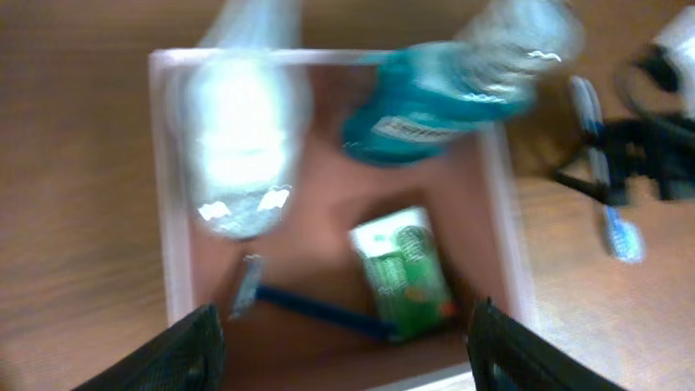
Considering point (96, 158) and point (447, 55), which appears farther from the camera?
point (96, 158)

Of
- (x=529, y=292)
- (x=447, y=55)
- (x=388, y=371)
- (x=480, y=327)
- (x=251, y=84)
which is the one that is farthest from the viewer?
(x=529, y=292)

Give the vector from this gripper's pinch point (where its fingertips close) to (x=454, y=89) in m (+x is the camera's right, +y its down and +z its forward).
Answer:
(0.051, -0.085, 0.072)

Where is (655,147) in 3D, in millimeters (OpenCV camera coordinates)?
(226, -36, 256)

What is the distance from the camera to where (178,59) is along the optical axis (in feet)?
0.610

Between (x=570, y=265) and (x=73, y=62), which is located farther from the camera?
(x=570, y=265)

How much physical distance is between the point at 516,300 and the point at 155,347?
21.6cm

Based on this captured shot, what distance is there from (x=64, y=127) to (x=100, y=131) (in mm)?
22

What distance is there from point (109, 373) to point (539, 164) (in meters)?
0.368

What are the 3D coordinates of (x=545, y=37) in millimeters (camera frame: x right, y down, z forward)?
(77, -62, 136)

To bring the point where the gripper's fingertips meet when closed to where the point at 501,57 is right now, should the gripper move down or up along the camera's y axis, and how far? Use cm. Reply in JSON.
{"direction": "up", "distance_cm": 9.1}

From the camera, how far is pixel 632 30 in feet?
1.340

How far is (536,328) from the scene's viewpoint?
0.315 metres

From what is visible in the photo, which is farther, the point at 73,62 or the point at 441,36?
the point at 441,36

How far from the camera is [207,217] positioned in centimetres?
16.9

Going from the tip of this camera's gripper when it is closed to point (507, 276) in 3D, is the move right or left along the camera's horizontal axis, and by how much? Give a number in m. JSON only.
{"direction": "right", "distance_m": 0.105}

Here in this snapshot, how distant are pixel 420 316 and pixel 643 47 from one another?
420mm

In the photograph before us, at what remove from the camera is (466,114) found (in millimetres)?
179

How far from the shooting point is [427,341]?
0.264 metres

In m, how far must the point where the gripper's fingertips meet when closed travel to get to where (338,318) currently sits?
0.185

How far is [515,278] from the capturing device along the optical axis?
0.226 m

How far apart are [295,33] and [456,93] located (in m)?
0.187

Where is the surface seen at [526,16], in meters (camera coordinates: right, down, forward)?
(0.071, -0.072, 0.140)

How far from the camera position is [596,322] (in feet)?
1.091

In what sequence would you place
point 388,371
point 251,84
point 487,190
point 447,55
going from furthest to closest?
point 487,190, point 388,371, point 447,55, point 251,84

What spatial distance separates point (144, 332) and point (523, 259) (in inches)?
12.35

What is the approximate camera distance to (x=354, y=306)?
27.6 centimetres
